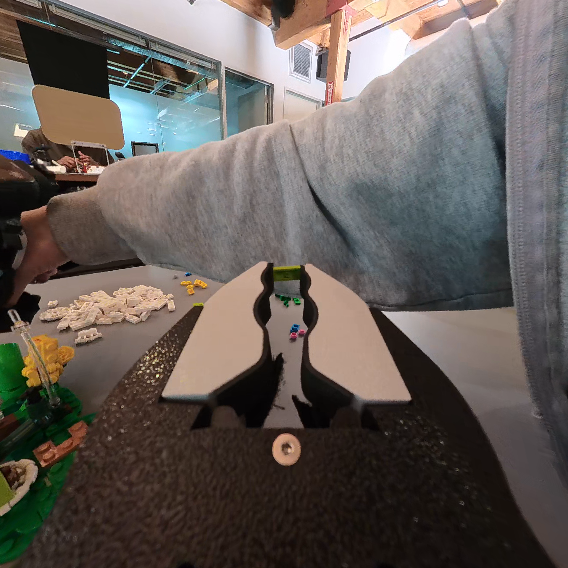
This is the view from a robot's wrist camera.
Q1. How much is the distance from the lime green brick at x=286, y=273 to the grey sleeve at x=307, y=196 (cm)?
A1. 7.7cm

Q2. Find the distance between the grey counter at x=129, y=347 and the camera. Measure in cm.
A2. 24.6cm

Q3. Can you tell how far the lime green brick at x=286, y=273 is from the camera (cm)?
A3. 13.7cm

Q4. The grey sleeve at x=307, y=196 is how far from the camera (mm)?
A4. 182mm

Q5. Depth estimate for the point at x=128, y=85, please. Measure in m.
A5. 2.991m

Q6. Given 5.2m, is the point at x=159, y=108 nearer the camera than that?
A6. yes

